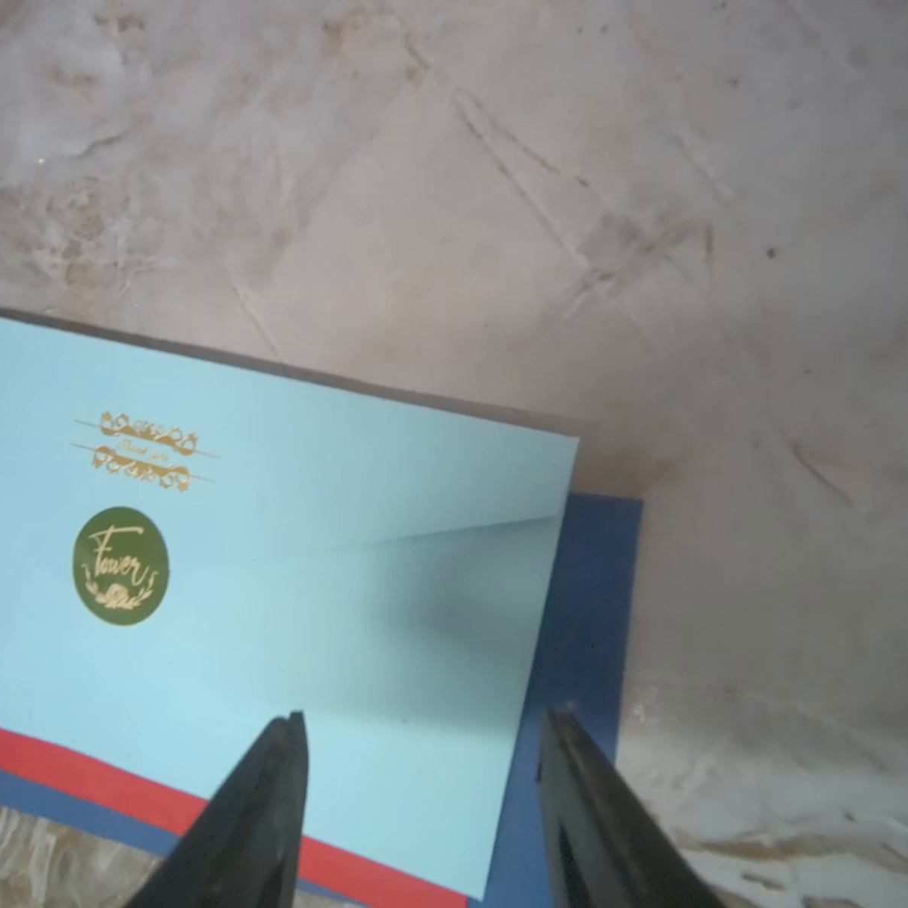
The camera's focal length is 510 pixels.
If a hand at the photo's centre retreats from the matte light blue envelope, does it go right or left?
right
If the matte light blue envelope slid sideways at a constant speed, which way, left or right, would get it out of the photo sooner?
left
